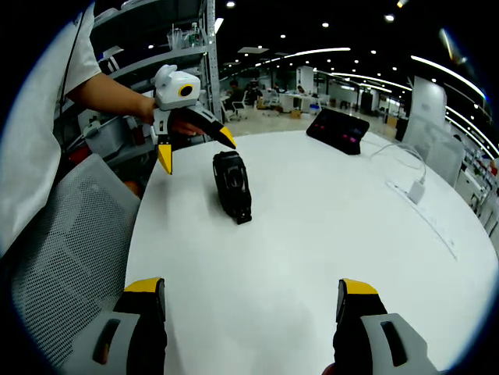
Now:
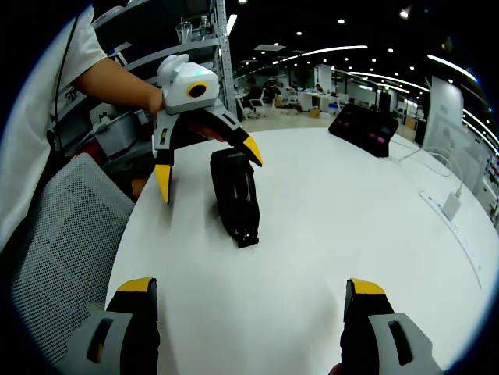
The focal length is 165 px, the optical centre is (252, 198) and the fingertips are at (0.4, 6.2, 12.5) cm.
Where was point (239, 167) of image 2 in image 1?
[236, 164]
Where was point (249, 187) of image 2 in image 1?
[244, 179]
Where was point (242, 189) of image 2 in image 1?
[239, 180]
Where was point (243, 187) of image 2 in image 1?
[240, 179]
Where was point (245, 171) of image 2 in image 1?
[241, 167]
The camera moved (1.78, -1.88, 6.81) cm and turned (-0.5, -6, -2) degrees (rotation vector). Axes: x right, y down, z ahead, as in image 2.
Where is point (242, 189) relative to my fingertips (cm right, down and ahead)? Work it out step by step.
In image 1: (239, 180)
Lens distortion: small
With the camera's turn undone = (239, 180) rotated by (0.5, 6, 2) degrees = (257, 178)
Shift in x = 257 - 242 = 15 px
Pixels from centre = 257 - 252 = 5 px
Depth = (focal length * move right - pixels from centre * move ahead) / shift = (165 * 1.78 - 5 * 6.81) / 15 = (293.7 - 34.05) / 15 = 259.65 / 15 = 17.3 cm
Right of the camera = (x - centre x) * depth / focal length = (242 - 252) * 17.3 / 165 = -1.0 cm
Down from the camera = (y - centre y) * depth / focal length = (189 - 198) * 17.3 / 165 = -0.9 cm
From the fingertips = (right, down, depth) - fingertips = (-1.0, -0.9, 17.3) - (0.4, 6.2, 12.5) = (-1.4, -7.1, 4.8) cm
Would closing now pinch that exact spot? no
